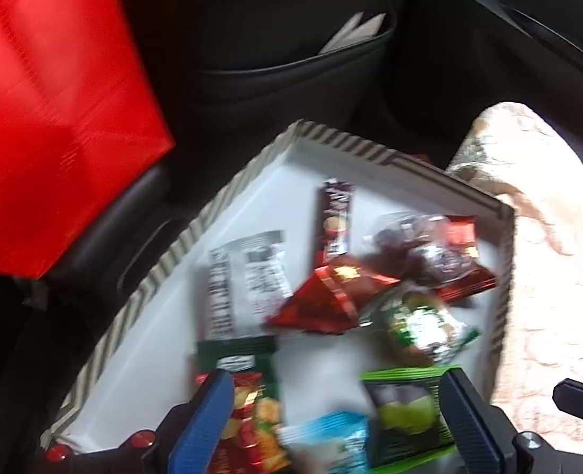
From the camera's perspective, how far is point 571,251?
0.25 m

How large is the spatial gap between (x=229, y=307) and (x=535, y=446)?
178 mm

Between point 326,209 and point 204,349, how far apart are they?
0.466 ft

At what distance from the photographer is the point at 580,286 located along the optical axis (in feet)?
0.75

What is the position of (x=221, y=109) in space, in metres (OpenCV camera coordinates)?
(-0.055, -0.098, 0.233)

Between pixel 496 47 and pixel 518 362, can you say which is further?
pixel 496 47

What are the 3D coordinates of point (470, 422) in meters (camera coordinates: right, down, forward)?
(0.051, 0.052, 0.072)

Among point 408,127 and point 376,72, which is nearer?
point 376,72

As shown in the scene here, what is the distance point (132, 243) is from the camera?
239mm

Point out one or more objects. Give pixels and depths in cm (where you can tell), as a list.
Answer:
- blue packet (340,473): 13.2 cm
- green wrapper (414,329): 18.2 cm
- green packet (406,420): 14.4 cm
- red-and-yellow packet (244,445): 14.8 cm
- brown stick (334,216): 25.7 cm
- red bag (21,95)

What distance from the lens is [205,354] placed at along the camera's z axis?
186mm

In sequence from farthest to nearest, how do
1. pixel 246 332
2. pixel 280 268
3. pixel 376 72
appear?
pixel 376 72, pixel 280 268, pixel 246 332

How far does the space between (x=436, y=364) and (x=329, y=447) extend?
0.267 ft

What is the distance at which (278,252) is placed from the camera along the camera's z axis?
0.23 meters

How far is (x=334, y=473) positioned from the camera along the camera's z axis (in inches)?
5.22

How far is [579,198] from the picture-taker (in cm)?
31.1

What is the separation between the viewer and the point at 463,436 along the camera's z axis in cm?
7.5

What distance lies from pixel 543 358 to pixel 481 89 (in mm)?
576
